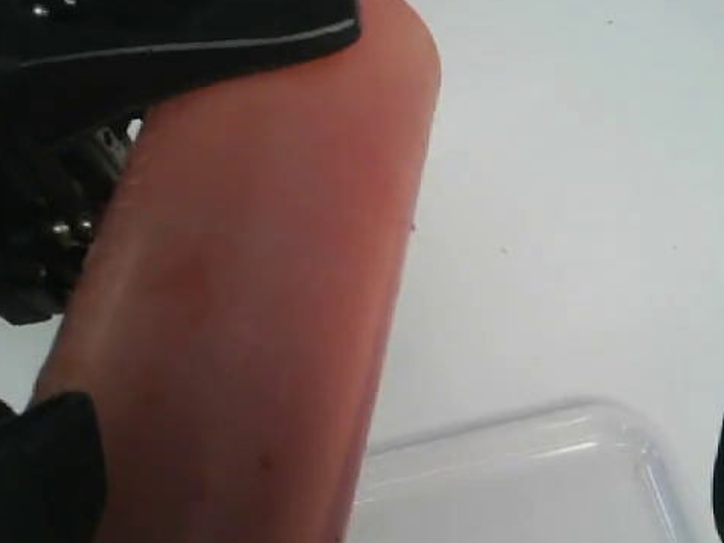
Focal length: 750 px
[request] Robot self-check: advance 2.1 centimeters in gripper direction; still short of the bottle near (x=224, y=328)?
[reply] nope
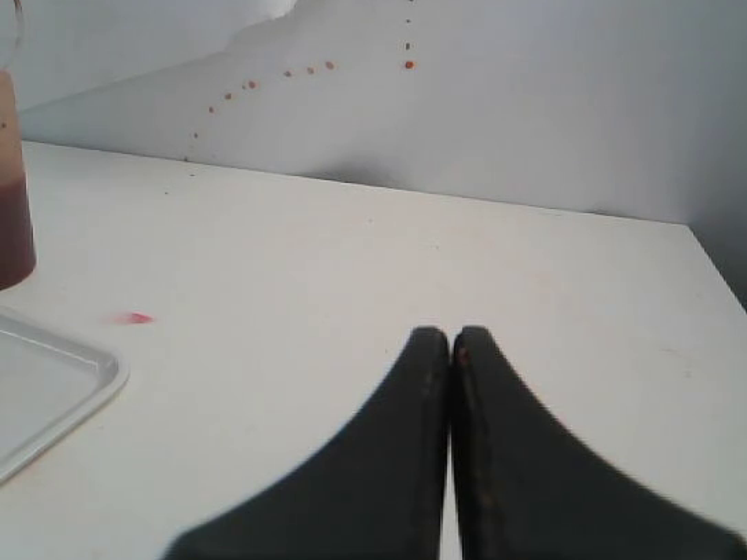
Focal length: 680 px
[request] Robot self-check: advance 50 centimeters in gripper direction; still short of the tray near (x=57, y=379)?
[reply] nope
